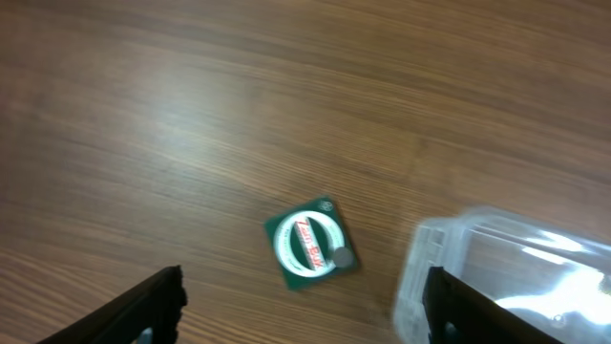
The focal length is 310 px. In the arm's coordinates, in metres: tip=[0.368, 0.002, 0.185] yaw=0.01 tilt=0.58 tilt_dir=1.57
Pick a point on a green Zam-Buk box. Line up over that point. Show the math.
Green Zam-Buk box: at (306, 230)
Where the gripper would land: (303, 236)
Gap right in the picture ≈ 0.003 m
Gap up in the picture ≈ 0.004 m
Picture right, in the arm's axes = (cos(yaw), sin(yaw)) = (cos(0.01), sin(0.01)) = (1.000, 0.010)
Picture up, in the arm's axes = (-sin(yaw), cos(yaw)) = (-0.010, 1.000)
Move = gap right × picture right + gap up × picture up = 0.003 × (1.000, 0.010) + 0.004 × (-0.010, 1.000) = (0.003, 0.004) m
New position = tip + move = (0.368, 0.002) + (0.003, 0.004) = (0.371, 0.006) m
Length of the move = √(0.003² + 0.004²) = 0.005 m
Lined up to begin with (within 0.02 m)? 0.005 < 0.02, so yes
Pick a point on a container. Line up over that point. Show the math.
Container: at (536, 267)
Where the gripper would land: (303, 236)
Gap right in the picture ≈ 0.222 m
Gap up in the picture ≈ -0.029 m
Picture right, in the arm's axes = (cos(yaw), sin(yaw)) = (cos(0.01), sin(0.01)) = (1.000, 0.010)
Picture up, in the arm's axes = (-sin(yaw), cos(yaw)) = (-0.010, 1.000)
Move = gap right × picture right + gap up × picture up = 0.222 × (1.000, 0.010) + (-0.029) × (-0.010, 1.000) = (0.222, -0.027) m
New position = tip + move = (0.368, 0.002) + (0.222, -0.027) = (0.590, -0.025) m
Length of the move = √(0.222² + (-0.027)²) = 0.224 m
Lined up to begin with (within 0.02 m)? 0.224 ≥ 0.02, so no
